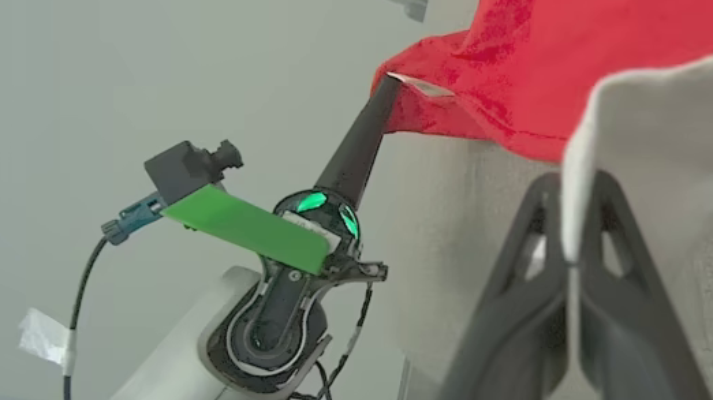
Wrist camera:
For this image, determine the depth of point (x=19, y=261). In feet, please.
4
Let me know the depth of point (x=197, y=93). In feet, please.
4
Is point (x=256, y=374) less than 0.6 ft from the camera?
No
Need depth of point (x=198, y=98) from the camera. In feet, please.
4
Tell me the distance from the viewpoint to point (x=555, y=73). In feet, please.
1
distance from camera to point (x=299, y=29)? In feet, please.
5
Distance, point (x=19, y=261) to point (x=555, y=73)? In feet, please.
4
